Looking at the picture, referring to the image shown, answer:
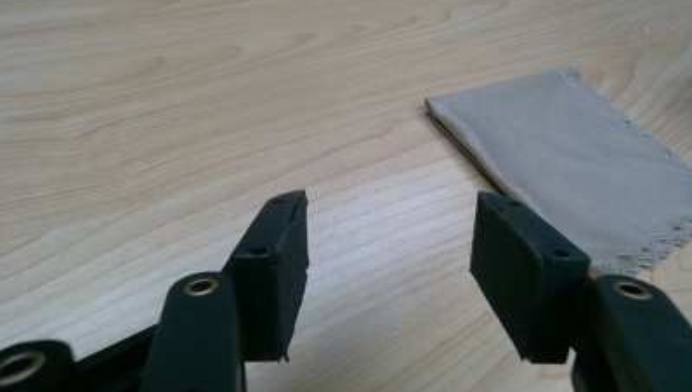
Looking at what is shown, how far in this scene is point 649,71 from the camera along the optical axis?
10.93 inches

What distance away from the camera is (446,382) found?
12.7cm

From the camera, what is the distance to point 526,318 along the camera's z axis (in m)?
0.073

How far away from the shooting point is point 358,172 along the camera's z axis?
0.586 ft

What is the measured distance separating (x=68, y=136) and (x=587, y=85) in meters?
0.304

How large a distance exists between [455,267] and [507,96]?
0.129m

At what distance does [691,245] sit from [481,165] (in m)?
0.109

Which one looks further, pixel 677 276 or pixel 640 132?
pixel 640 132

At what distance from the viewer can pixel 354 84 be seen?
22.0 cm

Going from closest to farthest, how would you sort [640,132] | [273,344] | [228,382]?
[228,382]
[273,344]
[640,132]

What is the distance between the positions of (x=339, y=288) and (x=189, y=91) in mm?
131

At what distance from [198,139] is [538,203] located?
166 mm

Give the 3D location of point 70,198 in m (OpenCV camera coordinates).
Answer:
(-0.109, 0.001, 0.151)

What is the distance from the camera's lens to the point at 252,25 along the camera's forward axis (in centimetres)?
24.3

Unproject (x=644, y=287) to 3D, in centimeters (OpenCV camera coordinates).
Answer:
(5.2, 1.6, 6.3)

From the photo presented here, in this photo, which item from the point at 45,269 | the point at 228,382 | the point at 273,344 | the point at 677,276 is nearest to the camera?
the point at 228,382

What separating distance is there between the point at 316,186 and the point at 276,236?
0.094 meters

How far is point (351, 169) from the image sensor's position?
0.589 ft

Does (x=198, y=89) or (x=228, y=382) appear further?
(x=198, y=89)

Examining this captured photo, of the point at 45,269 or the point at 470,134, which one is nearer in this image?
the point at 45,269

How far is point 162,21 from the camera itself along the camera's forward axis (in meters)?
0.232

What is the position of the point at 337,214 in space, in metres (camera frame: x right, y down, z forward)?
(-0.004, 0.008, 0.163)

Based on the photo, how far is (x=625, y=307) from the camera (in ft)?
0.191
